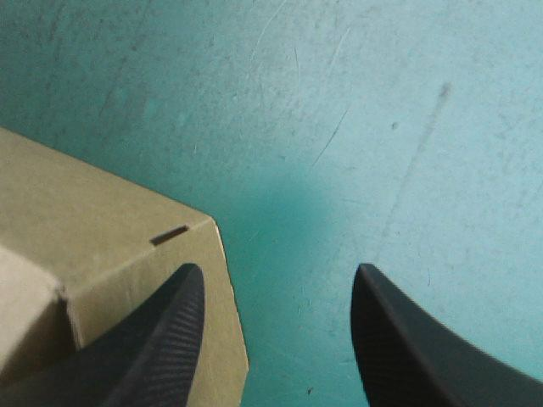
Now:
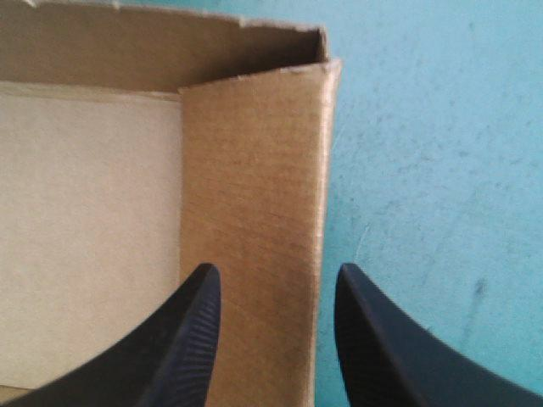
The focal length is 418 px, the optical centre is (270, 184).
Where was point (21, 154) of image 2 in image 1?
out of view
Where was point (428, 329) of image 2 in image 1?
[393, 124]
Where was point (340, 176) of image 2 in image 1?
out of view
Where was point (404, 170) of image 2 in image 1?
out of view
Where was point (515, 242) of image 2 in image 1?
[481, 51]
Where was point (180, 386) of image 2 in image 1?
on the gripper
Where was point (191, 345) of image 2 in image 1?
on the gripper
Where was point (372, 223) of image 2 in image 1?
[355, 21]
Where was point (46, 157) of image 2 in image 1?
out of view
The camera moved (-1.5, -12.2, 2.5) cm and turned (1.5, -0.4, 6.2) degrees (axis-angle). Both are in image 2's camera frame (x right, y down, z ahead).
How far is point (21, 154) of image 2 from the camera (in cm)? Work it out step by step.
Match in image 1: out of view, so can't triangulate
Depth ≈ 24.4 cm
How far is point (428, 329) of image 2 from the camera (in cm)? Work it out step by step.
Match in image 1: (393, 124)
Lens distortion: small
Without the rotation = (393, 124) rotated by (-1.5, 0.4, -6.2) degrees = (389, 122)
Parallax in y = 122 - 329 = -207 px
Pixels from centre = 122 - 184 = -62 px
Depth = (focal length * move down - pixels from centre * move ahead) / parallax = (418 * (-12.2) - (-62) * 2.5) / (-207) = (-5099.6 - (-155)) / (-207) = -4944.6 / (-207) = 23.9 cm
